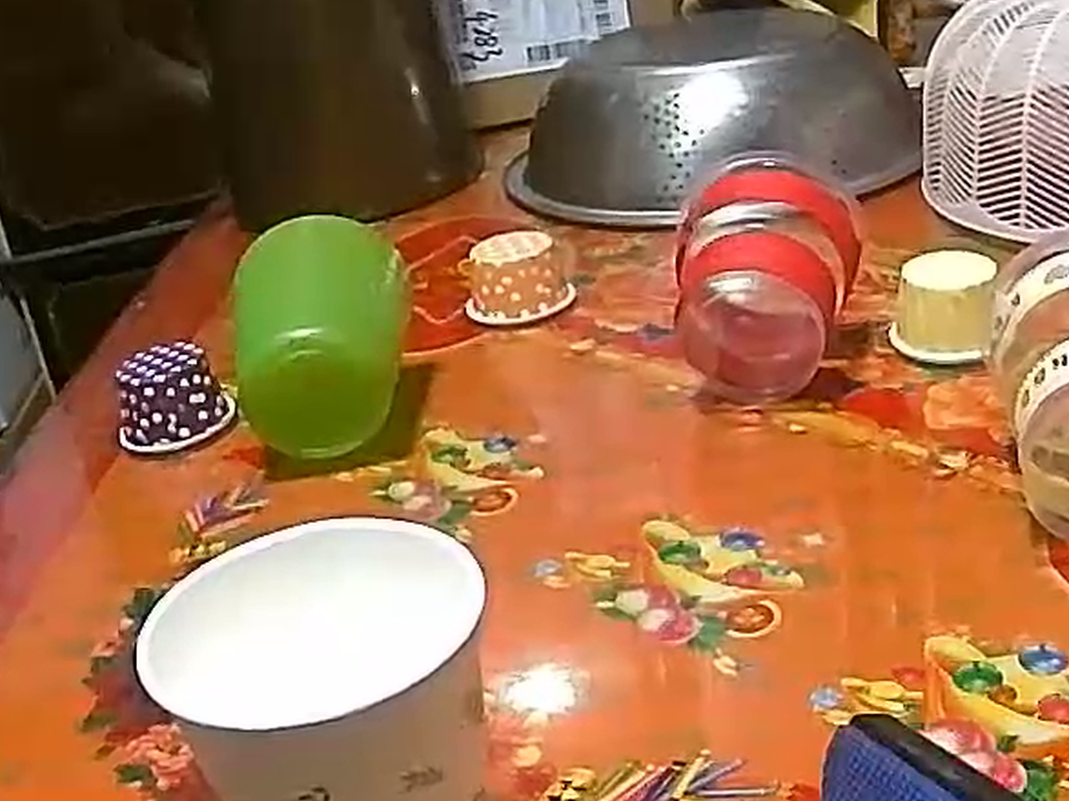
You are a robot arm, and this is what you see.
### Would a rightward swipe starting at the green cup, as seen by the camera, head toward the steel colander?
yes

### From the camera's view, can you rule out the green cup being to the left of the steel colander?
no

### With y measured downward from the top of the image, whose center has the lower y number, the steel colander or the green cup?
the steel colander

